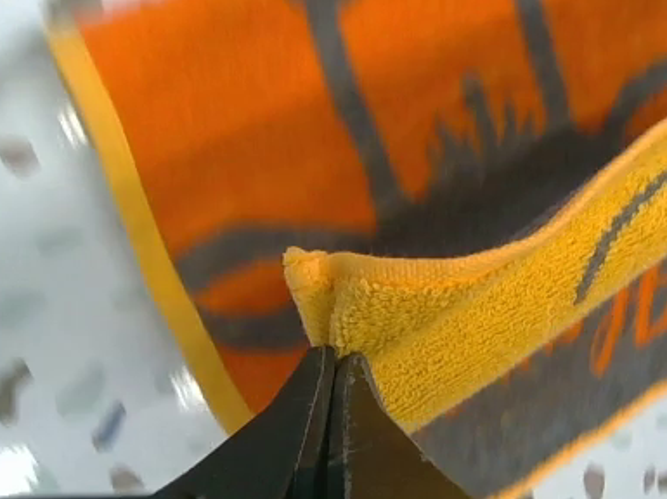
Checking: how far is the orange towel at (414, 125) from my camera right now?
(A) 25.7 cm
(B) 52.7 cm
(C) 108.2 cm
(A)
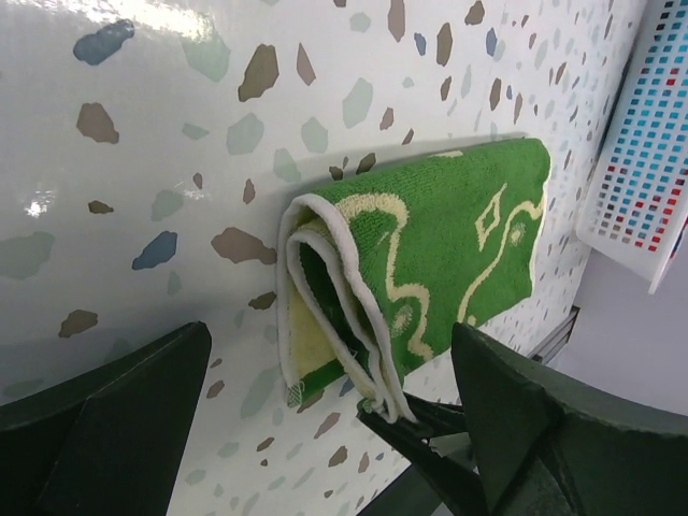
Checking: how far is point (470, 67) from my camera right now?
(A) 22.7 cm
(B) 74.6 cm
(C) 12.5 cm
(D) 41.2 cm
(A)
